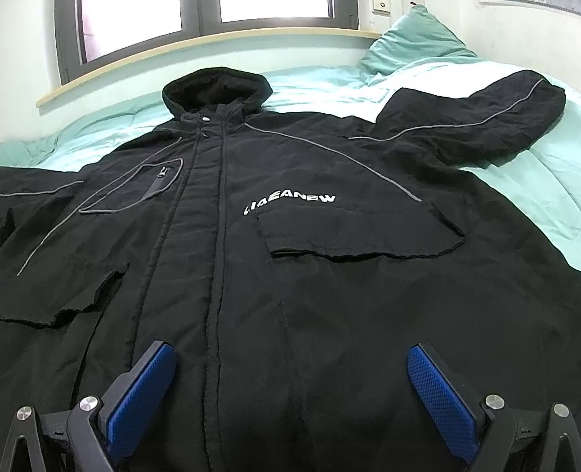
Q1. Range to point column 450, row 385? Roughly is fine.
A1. Around 70 millimetres.

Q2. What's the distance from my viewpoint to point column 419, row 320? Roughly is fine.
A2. Around 126 millimetres.

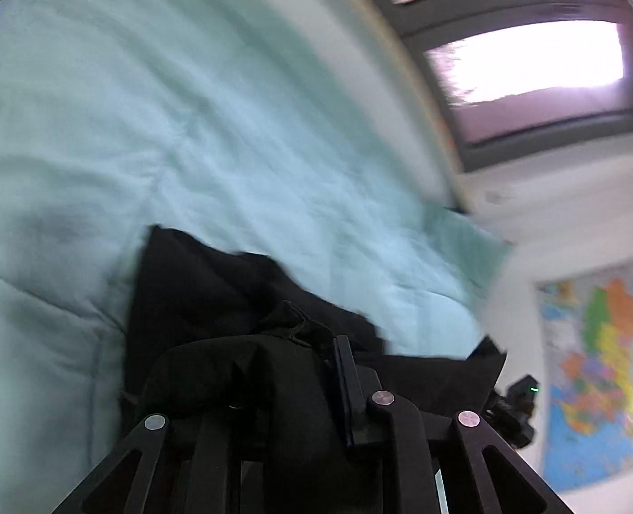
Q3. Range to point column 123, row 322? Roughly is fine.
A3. Around 211 millimetres.

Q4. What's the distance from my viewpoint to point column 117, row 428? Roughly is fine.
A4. Around 172 millimetres.

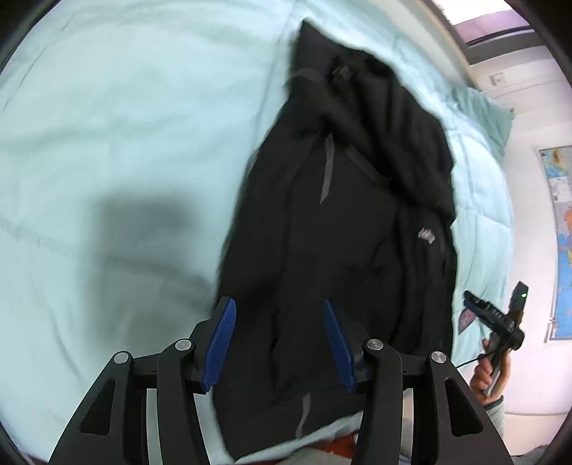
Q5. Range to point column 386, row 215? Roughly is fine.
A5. Around 289 millimetres.

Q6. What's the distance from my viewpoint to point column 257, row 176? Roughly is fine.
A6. Around 208 millimetres.

